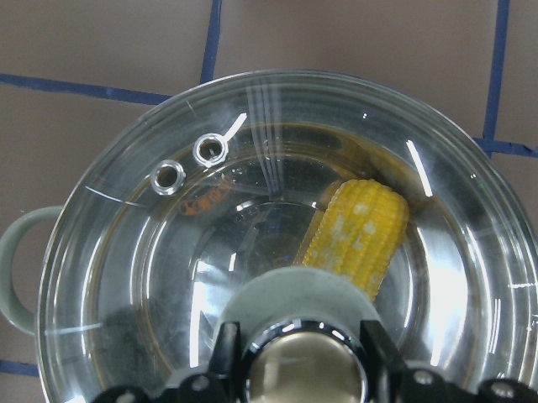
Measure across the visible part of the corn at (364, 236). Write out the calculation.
Real size ≈ 4.8 cm
Opposite edges: (323, 216), (395, 251)
Apparent size = √((395 − 323)² + (251 − 216)²) = 80 px
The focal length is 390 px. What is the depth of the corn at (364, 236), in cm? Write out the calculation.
Distance = focal length × real size ÷ apparent size = 390 × 4.8 ÷ 80 = 23.4 cm
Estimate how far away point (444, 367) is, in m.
0.219
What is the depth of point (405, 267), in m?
0.251
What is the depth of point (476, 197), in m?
0.198
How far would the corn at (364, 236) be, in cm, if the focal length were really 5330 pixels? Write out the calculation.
Distance = focal length × real size ÷ apparent size = 5330 × 4.8 ÷ 80 = 319.8 cm
